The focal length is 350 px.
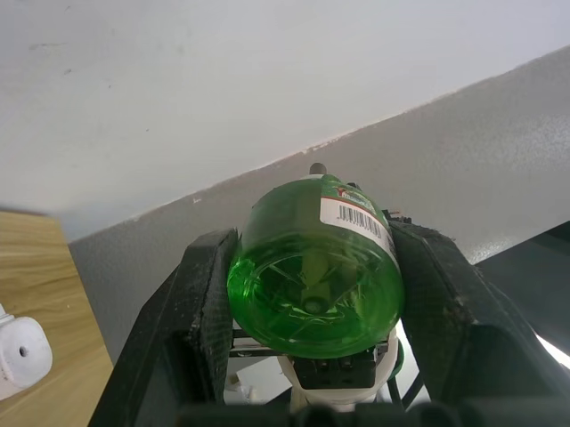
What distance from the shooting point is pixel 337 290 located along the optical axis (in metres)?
0.08

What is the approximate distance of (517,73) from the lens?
2.352 feet

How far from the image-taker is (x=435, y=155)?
71.6 centimetres

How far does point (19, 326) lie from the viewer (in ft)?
0.93

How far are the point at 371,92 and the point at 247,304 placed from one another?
1.673ft

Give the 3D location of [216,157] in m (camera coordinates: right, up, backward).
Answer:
(-0.102, 0.078, -0.529)

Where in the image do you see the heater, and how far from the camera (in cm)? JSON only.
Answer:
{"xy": [18, 355], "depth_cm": 27.2}

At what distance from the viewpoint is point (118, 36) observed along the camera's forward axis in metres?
0.22

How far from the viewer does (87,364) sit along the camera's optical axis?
0.41 meters

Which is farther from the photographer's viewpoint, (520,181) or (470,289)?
(520,181)

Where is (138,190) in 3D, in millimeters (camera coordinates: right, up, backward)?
(-220, 29, -527)

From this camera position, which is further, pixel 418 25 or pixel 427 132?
pixel 427 132

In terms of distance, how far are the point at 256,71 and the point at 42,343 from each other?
307 mm

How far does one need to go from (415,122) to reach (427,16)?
362 millimetres

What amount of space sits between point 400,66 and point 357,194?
0.45 metres

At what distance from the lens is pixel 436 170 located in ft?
2.36

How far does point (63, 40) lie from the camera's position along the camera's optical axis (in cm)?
20.5

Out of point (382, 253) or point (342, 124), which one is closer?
point (382, 253)
